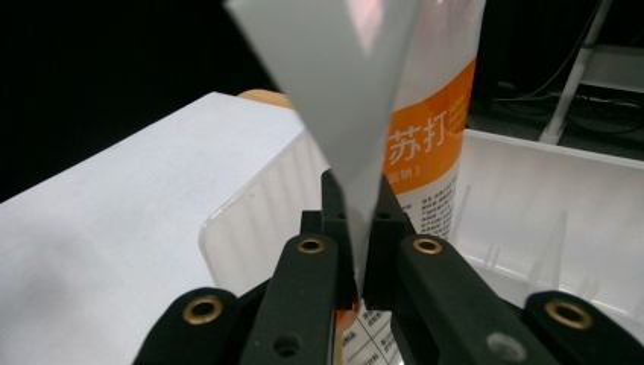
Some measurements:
the surface at [509, 245] z distance from camera (centimetres): 20
the surface at [503, 168] z distance from camera (centimetres): 18
the surface at [580, 212] z distance from camera (centimetres): 17
the surface at [208, 192] z distance from camera (centimetres): 31
the surface at [590, 40] z distance from camera (centimetres): 115
the surface at [58, 241] z distance from camera (centimetres): 28
estimated depth of the surface at [625, 304] (centimetres): 18
